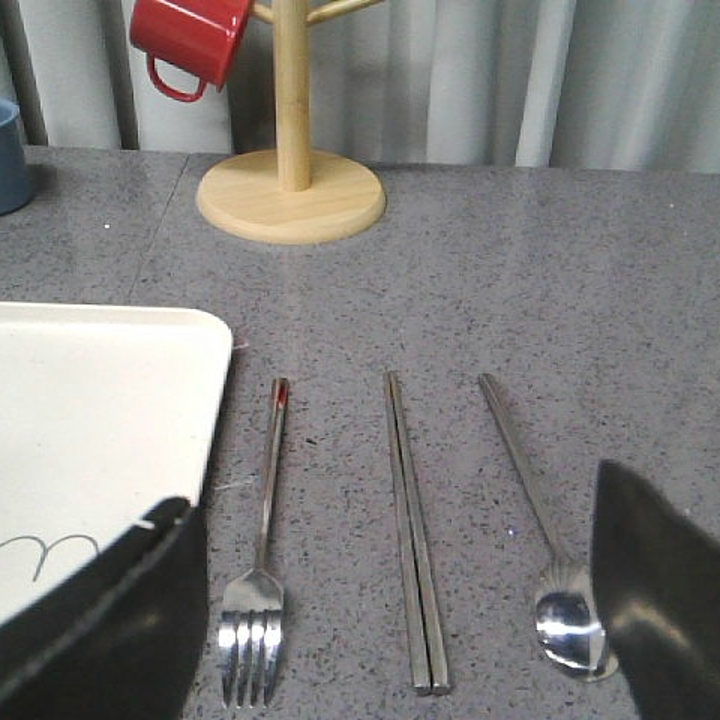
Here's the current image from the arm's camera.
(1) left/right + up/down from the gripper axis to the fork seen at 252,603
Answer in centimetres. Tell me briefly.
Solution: Go 6.0 cm to the left and 13.4 cm down.
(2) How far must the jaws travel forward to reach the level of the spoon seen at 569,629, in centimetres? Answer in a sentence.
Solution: Depth-wise, along the approach, the spoon seen at 569,629 lies in front of the fingers by 14.5 cm.
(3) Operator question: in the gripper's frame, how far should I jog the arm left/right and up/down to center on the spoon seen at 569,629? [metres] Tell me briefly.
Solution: You'd move 0.069 m to the right and 0.145 m down.
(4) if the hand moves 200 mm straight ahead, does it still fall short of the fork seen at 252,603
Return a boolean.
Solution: false
